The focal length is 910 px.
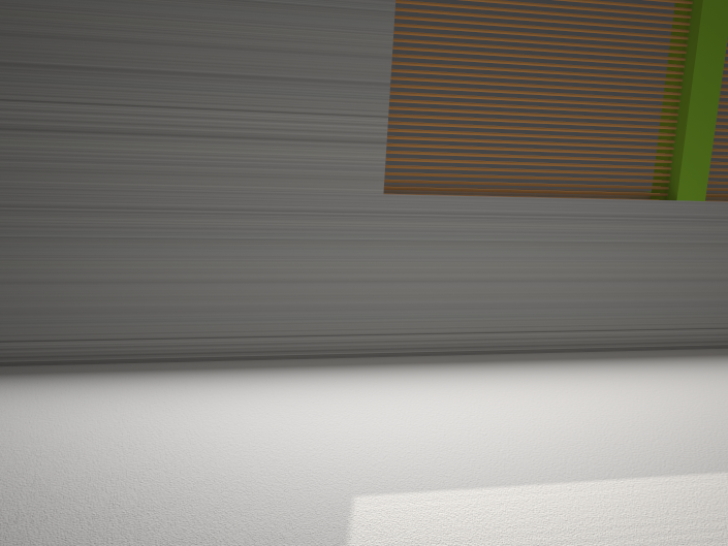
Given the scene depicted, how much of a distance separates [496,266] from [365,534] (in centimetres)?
155

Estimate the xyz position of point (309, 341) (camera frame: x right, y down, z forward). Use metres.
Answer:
(-0.21, 0.27, 3.61)

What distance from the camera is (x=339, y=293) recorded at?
11.7 ft

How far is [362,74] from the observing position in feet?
11.1

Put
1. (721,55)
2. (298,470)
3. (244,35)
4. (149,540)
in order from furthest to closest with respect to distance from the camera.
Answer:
(721,55) > (244,35) > (298,470) > (149,540)

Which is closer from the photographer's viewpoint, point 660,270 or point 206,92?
point 206,92

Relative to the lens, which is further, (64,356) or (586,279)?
(586,279)

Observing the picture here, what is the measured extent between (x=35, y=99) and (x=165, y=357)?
1.05 metres

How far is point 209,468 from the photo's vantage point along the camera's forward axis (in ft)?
8.92

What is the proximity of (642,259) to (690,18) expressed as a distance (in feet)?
3.34

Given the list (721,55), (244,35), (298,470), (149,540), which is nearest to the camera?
(149,540)

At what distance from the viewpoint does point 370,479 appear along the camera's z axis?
270cm

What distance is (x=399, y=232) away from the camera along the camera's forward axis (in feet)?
11.7

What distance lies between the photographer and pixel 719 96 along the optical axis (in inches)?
145

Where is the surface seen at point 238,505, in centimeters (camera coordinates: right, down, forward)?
(-34, 63, 252)

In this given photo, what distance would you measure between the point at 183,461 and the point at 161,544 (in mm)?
441

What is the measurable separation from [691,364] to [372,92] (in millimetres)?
1757

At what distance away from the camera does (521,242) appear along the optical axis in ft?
12.1

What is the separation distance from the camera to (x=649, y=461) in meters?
2.89

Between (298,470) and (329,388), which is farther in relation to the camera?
(329,388)

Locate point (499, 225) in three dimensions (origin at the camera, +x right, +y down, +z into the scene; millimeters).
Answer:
(544, -191, 3643)

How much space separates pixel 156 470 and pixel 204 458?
150 millimetres

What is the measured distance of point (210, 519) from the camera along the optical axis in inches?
96.3
